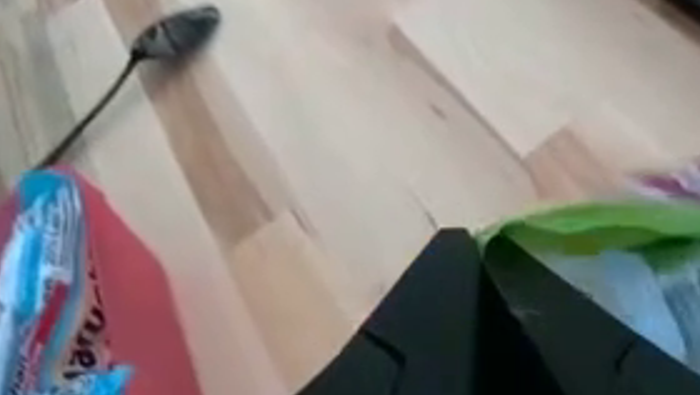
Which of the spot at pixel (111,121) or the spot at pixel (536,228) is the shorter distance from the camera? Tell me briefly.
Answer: The spot at pixel (536,228) is closer to the camera.
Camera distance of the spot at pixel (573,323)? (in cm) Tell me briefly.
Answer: Estimated at 7.6 cm.
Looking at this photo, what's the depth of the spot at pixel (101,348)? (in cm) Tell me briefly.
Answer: Maybe 30.2 cm.
